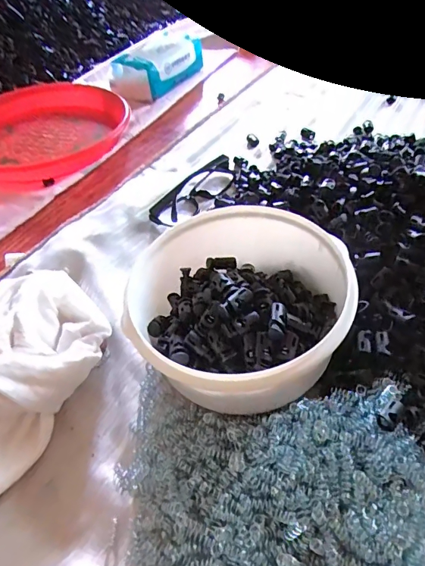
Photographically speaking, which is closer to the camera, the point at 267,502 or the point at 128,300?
the point at 267,502

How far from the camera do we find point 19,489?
0.960ft

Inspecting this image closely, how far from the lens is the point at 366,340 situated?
1.031ft

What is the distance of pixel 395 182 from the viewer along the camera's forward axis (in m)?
0.371

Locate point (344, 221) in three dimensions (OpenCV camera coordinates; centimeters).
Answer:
(11.6, -5.4, 37.3)

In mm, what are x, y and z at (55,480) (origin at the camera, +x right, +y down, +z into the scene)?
(-112, 142, 301)

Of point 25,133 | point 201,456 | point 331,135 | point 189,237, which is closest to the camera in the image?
point 201,456

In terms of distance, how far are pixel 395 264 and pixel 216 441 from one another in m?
0.193

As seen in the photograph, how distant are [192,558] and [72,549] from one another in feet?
0.264

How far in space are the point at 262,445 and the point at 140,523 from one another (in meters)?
0.094

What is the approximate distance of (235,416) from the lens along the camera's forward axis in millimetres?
312

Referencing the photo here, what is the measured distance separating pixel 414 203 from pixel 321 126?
30.3 centimetres

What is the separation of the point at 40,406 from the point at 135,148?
0.427 m

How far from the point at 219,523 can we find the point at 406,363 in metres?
0.174

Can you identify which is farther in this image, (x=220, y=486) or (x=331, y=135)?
(x=331, y=135)

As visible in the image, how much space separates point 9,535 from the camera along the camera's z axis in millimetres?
274

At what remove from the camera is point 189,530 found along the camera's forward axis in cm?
25.9

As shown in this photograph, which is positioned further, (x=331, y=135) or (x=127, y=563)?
(x=331, y=135)

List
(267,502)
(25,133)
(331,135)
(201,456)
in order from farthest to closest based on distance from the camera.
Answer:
(25,133)
(331,135)
(201,456)
(267,502)

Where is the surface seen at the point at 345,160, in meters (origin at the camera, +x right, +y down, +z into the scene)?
(0.134, -0.123, 0.429)

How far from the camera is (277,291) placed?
1.044ft

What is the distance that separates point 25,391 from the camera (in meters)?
0.295

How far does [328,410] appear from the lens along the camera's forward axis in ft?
0.963
